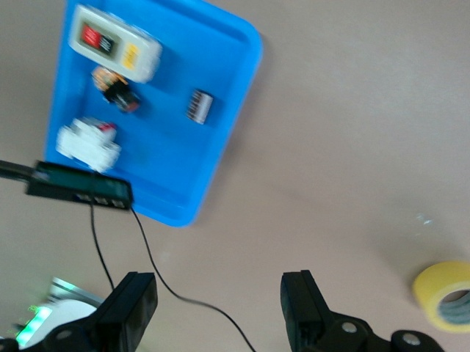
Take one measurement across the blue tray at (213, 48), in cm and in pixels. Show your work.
Real size ≈ 26.5 cm
Edges: (59, 61), (231, 131)
Size in the image = sqrt((231 - 59)^2 + (131 - 61)^2) = 186 px
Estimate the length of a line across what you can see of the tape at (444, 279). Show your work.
Real size ≈ 10.9 cm
Edges: (441, 262), (441, 329)
Size in the image = 329 - 262 = 67 px
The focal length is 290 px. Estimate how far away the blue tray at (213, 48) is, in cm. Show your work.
Distance = focal length * real size / size in the image = 290 * 26.5 / 186 = 41.3 cm
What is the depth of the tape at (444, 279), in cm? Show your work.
Distance = focal length * real size / size in the image = 290 * 10.9 / 67 = 47.2 cm
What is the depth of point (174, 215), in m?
0.482
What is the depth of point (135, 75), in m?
0.378
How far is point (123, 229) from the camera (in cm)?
53.7
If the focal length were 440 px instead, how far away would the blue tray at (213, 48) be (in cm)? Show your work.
Distance = focal length * real size / size in the image = 440 * 26.5 / 186 = 62.7 cm
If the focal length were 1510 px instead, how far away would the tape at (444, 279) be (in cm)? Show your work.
Distance = focal length * real size / size in the image = 1510 * 10.9 / 67 = 245.7 cm
